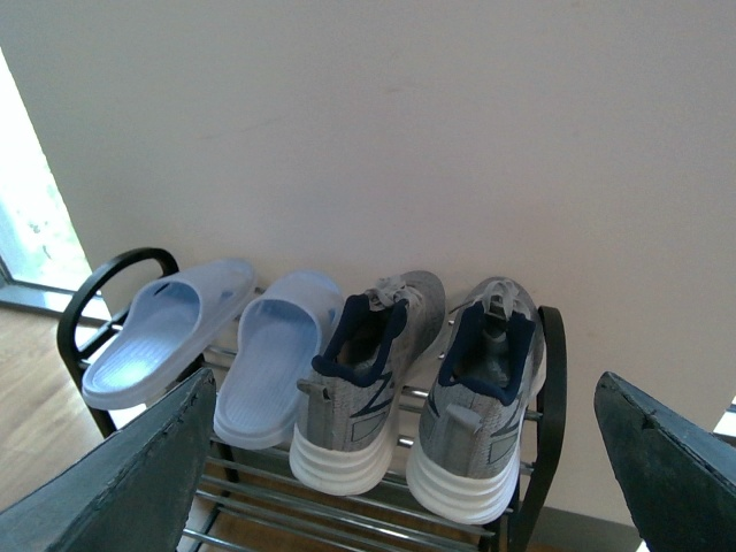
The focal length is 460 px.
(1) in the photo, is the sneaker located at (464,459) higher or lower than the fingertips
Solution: lower
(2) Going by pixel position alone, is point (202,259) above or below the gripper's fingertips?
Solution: above
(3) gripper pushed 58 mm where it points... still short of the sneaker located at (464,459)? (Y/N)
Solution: Y
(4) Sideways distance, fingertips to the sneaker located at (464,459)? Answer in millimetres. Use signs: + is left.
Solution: -58
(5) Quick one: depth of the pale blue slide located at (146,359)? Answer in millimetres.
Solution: 447
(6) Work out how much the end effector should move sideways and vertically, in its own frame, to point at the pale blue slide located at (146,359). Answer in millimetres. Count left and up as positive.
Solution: (227, -221)
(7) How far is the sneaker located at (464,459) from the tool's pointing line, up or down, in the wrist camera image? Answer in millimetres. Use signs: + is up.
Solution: -196
